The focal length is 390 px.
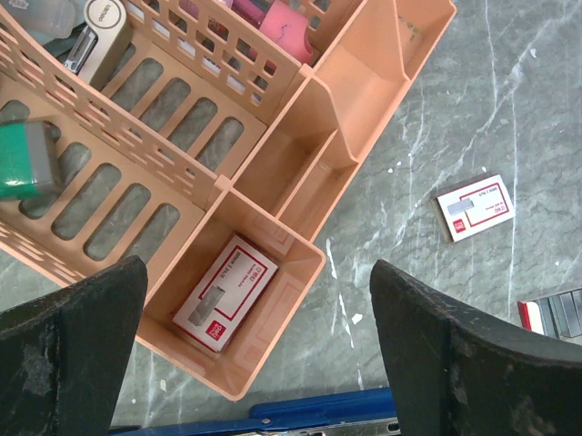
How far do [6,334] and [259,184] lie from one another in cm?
21.8

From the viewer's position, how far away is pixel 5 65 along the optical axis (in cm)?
23.0

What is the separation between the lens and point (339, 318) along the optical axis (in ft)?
0.962

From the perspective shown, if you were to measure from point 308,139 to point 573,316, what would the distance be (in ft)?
0.911

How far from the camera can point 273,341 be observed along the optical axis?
18.9 cm

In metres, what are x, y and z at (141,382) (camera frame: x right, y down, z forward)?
(-0.097, 0.107, 0.248)

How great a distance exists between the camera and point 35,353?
0.254 feet

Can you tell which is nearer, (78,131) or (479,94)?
(78,131)

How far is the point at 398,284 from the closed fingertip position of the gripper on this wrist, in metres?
0.055

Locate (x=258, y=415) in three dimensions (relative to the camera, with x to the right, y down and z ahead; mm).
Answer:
(-22, 132, 259)

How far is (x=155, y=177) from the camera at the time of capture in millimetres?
264

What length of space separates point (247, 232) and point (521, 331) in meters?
0.184

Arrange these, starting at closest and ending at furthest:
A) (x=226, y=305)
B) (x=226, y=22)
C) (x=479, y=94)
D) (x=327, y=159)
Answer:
(x=226, y=22)
(x=226, y=305)
(x=327, y=159)
(x=479, y=94)

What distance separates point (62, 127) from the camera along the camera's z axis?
0.252 meters

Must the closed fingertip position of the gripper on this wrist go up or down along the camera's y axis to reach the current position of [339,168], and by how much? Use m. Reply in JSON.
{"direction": "up", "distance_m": 0.055}

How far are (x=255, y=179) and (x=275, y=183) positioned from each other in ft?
0.048

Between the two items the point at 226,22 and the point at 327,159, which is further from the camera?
the point at 327,159

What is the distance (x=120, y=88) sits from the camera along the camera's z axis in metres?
0.271

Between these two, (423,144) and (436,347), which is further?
(423,144)

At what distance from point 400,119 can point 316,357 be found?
8.06 inches

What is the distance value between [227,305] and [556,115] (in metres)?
0.361

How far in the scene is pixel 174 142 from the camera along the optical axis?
0.277 metres

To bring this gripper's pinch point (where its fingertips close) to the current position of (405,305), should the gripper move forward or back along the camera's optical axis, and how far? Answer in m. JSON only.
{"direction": "back", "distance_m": 0.038}

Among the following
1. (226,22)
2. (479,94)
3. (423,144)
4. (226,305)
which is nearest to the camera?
(226,22)

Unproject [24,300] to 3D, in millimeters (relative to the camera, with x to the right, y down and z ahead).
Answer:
(-167, 52, 236)

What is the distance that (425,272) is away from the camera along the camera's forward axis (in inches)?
12.58

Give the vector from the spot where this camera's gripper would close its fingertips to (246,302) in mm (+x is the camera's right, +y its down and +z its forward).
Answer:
(-16, 38, 109)
